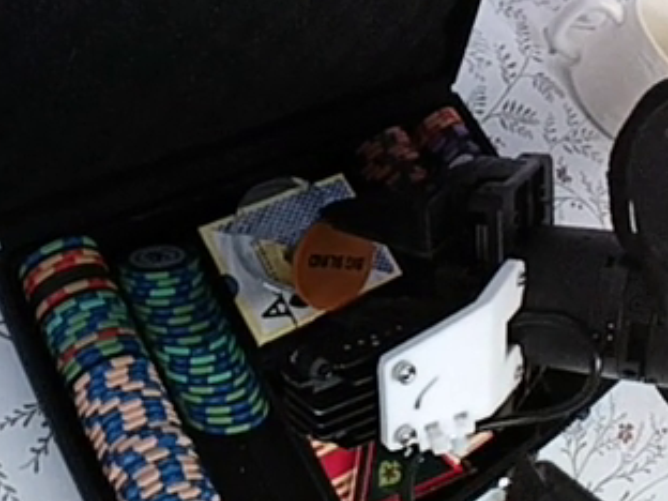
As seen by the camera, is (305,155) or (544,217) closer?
(544,217)

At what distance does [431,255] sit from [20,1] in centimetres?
18.2

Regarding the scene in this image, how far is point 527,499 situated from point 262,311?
25.6cm

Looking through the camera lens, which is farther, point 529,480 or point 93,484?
point 93,484

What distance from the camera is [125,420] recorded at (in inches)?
11.26

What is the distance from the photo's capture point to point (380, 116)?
15.95 inches

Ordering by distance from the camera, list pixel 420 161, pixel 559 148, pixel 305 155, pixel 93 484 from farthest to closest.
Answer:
pixel 559 148
pixel 420 161
pixel 305 155
pixel 93 484

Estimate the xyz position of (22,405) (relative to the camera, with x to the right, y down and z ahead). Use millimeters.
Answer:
(-138, 74, 307)

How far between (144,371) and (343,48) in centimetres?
19.1

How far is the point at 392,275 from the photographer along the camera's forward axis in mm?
381

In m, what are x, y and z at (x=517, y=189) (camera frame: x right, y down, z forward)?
(0.071, -0.022, 0.275)

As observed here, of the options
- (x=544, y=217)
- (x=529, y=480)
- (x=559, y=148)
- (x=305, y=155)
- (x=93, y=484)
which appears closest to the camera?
(x=529, y=480)

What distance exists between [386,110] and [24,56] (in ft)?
0.71

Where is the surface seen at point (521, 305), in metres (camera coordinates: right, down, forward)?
(0.072, 0.022, 0.277)

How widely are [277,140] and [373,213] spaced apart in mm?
89

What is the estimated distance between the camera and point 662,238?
18.3 centimetres

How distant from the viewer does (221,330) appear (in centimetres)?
32.7

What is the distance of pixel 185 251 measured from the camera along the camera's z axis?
34.0 centimetres

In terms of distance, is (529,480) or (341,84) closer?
(529,480)

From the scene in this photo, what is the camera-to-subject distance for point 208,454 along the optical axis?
1.025 feet

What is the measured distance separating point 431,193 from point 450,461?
0.471 feet

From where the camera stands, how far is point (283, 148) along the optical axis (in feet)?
1.21

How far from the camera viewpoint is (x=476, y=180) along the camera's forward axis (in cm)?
29.1
